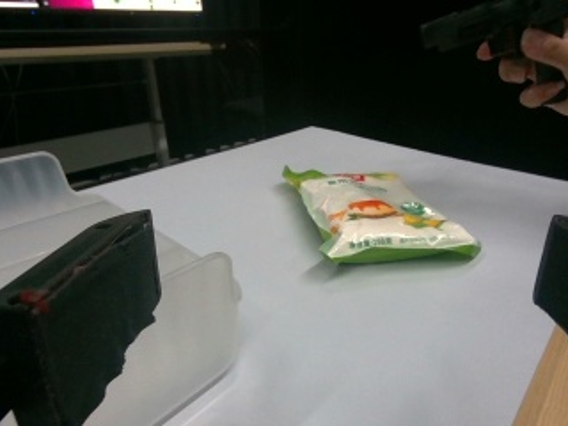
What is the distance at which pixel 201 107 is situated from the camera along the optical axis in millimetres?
2218

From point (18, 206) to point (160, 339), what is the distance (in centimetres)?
21.6

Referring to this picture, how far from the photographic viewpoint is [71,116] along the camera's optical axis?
179.2 cm

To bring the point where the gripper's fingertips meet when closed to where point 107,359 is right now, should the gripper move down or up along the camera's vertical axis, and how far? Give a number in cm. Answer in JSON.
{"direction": "down", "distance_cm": 1.8}

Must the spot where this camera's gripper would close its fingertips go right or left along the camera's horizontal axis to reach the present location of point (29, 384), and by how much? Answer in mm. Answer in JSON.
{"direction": "left", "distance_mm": 53}

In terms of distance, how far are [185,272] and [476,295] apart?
0.23 meters

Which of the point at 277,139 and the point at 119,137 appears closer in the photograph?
the point at 277,139

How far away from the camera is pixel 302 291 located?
0.995 ft

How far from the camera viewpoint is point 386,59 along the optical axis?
95.9 centimetres

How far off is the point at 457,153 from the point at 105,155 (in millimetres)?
1503

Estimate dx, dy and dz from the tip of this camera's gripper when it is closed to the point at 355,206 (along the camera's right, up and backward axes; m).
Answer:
(0.050, 0.013, -0.245)

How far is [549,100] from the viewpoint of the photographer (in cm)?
35.8

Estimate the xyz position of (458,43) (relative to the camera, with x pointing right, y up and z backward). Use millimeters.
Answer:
(147, 143, -313)

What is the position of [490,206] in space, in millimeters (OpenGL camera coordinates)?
(242, 7, -434)

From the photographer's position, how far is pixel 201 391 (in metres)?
0.22

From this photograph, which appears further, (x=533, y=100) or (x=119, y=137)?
(x=119, y=137)

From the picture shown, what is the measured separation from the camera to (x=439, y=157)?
0.60 m

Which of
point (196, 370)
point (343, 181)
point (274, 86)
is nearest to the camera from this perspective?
point (196, 370)

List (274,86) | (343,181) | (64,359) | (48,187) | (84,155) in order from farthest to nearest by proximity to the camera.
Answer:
(84,155)
(274,86)
(343,181)
(48,187)
(64,359)

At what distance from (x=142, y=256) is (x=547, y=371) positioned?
0.839 ft

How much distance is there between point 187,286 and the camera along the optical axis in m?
0.18

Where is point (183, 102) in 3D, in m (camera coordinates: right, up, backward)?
(-0.544, 0.607, -2.148)

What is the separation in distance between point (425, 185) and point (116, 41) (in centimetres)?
101.6

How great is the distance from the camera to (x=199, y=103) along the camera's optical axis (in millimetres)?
2204

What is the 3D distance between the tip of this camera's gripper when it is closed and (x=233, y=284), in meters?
0.10

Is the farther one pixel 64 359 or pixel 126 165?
pixel 126 165

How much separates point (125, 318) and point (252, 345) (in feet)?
0.63
